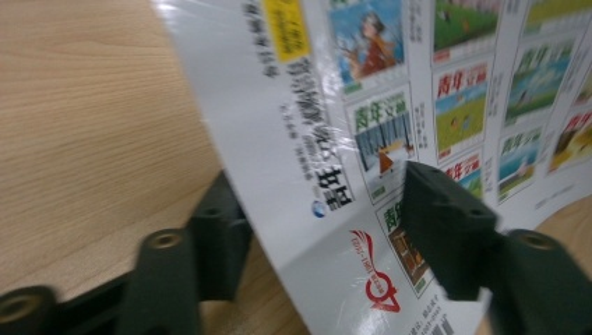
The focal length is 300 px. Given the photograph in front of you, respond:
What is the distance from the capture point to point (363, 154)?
10.5cm

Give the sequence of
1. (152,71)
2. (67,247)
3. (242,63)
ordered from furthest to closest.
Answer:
(152,71) > (67,247) > (242,63)

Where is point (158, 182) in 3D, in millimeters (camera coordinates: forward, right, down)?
(126, -57, 6)

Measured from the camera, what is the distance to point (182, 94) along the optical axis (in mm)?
156

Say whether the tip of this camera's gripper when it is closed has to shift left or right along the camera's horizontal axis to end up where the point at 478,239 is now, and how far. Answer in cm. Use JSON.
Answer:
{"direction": "right", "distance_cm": 3.0}

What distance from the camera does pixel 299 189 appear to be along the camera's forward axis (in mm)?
95

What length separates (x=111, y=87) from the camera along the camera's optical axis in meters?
0.145

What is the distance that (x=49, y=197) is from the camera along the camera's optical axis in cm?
11.0

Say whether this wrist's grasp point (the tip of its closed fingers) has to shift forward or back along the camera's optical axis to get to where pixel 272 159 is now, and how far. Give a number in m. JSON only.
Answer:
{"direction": "back", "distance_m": 0.024}

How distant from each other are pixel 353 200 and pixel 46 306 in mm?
84

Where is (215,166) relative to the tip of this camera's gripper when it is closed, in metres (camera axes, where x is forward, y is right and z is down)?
(0.025, -0.046, -0.008)

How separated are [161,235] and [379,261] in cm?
7.7

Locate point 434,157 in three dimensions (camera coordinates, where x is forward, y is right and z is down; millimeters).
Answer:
(126, 58, -4)

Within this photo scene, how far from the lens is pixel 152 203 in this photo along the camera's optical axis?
12.0 centimetres

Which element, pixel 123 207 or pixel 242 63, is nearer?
pixel 242 63

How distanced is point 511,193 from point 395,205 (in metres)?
0.100

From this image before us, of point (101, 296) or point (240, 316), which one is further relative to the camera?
point (240, 316)

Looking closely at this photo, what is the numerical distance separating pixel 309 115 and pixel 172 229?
5.0 centimetres

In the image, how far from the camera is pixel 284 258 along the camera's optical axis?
0.094 meters

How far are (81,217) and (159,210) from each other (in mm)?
26

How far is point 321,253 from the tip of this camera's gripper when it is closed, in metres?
0.025

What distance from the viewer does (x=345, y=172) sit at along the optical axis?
103 millimetres

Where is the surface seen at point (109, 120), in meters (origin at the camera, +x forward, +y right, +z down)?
(0.134, -0.083, -0.021)

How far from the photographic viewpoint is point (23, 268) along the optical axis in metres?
0.096

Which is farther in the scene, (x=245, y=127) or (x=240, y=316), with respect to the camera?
(x=240, y=316)

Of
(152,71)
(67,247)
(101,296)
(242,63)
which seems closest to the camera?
(101,296)
